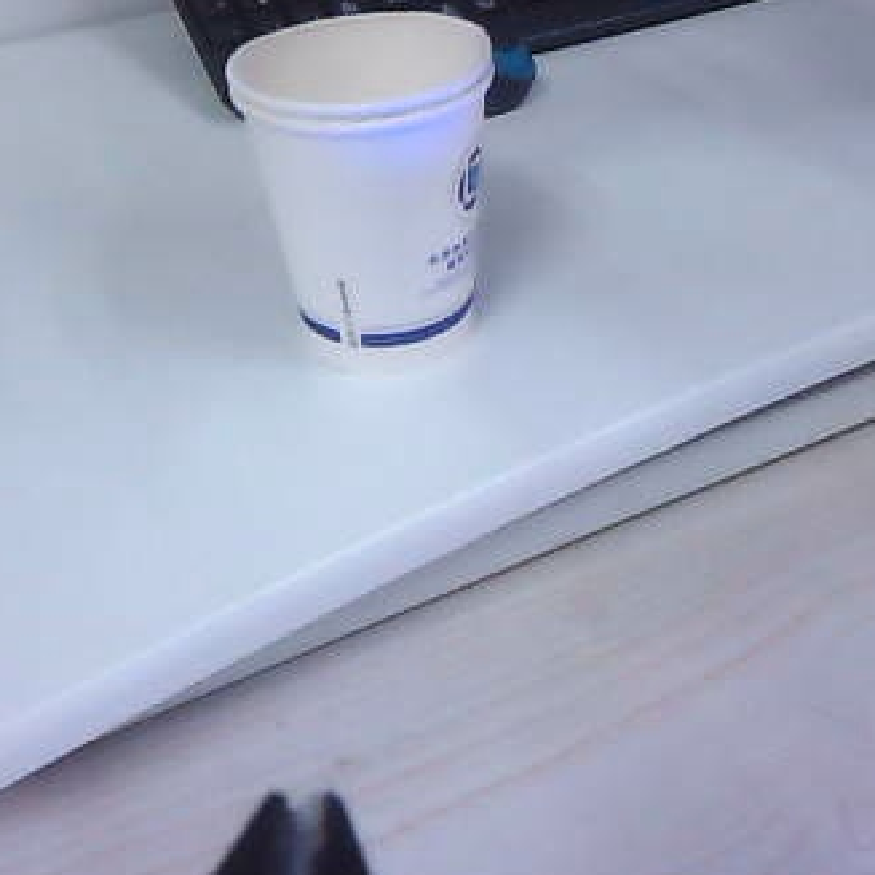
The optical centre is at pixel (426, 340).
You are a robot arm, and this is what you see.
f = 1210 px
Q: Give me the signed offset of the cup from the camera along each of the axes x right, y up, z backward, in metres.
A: (-0.016, 0.041, -0.323)
